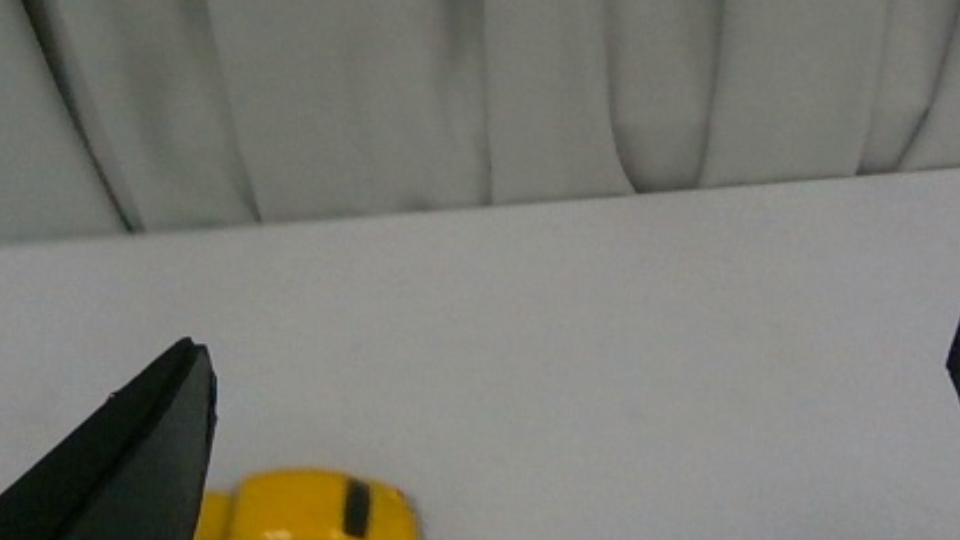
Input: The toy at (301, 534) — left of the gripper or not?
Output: Yes.
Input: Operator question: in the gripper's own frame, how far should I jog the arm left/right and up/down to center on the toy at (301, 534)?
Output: Left: 0.072 meters, then down: 0.230 meters.
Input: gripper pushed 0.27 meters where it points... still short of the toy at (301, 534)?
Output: No.
